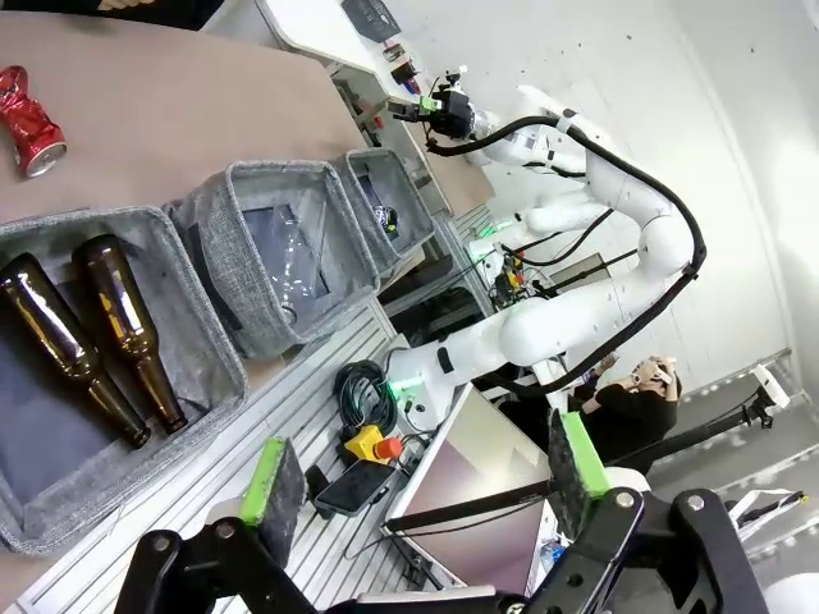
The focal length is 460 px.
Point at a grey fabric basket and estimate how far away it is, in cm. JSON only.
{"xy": [265, 326], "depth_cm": 49.5}
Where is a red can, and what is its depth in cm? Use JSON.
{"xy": [39, 137], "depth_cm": 32.4}
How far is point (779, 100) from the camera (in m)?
1.87
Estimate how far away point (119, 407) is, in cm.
33.7
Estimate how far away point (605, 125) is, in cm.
318.1
